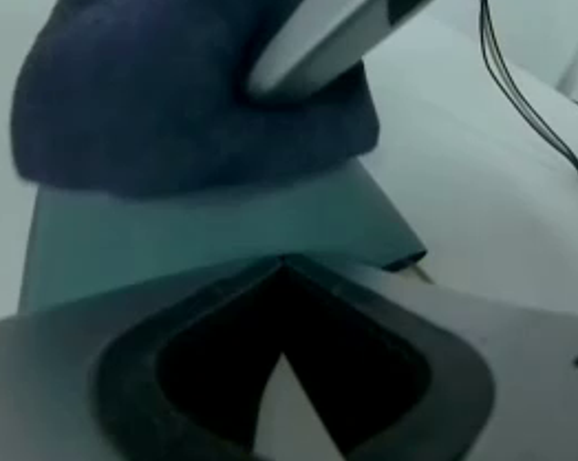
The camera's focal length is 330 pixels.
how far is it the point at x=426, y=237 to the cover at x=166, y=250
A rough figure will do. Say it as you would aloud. One hundred nineteen millimetres
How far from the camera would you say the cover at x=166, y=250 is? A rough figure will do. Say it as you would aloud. One hundred eleven millimetres
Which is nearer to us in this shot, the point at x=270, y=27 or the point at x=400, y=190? The point at x=270, y=27
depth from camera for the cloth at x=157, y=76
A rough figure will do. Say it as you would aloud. Seventy-five millimetres
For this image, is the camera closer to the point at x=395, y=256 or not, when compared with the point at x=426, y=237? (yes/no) Yes
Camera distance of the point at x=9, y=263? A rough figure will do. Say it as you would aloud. One hundred five millimetres
